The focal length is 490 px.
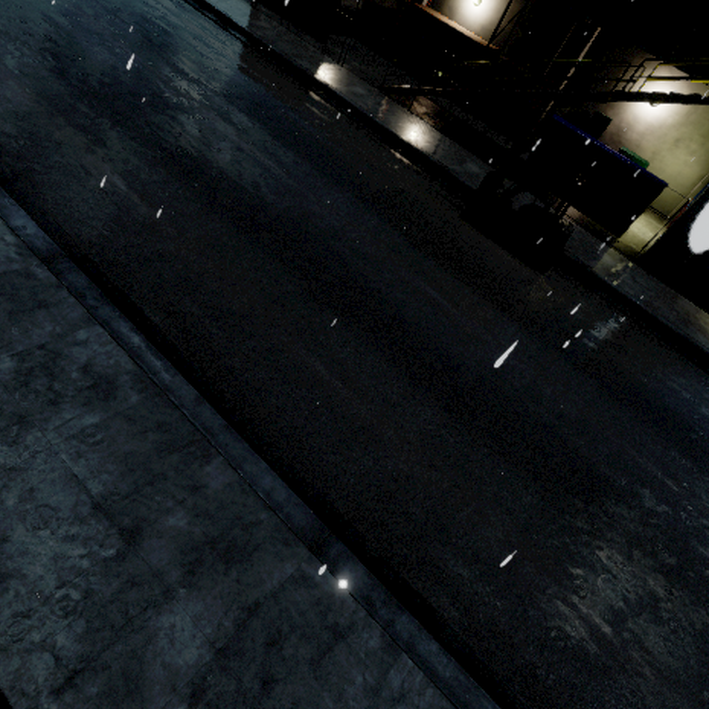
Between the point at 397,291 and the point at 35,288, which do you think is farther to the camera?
the point at 397,291

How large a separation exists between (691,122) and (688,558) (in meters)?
19.4

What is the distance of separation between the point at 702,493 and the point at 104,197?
1159cm

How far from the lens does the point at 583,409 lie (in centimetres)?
927

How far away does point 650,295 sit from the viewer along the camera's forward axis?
14.0 metres

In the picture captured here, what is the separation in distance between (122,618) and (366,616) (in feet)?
7.33

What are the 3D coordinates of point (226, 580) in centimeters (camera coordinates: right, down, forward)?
(-120, 210, 453)

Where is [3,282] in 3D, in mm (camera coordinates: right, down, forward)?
(-4282, -875, 5778)

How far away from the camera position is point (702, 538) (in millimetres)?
8058

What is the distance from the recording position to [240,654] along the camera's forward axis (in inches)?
165

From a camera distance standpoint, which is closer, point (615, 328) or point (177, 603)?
point (177, 603)

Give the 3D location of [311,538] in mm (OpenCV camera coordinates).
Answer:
(-457, 1929, 5114)

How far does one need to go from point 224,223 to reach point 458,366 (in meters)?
4.97

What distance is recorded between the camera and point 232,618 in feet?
14.2

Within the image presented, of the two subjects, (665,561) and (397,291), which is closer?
(665,561)

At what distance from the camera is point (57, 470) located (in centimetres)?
458

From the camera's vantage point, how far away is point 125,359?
573 centimetres

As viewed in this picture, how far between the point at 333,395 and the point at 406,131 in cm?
1190

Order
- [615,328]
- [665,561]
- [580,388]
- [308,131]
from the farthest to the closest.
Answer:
[308,131] > [615,328] > [580,388] > [665,561]

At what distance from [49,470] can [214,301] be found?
3.51m

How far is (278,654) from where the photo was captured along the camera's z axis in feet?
14.1

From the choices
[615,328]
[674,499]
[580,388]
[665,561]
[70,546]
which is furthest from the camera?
[615,328]

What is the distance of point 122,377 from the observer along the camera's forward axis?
5.55 meters
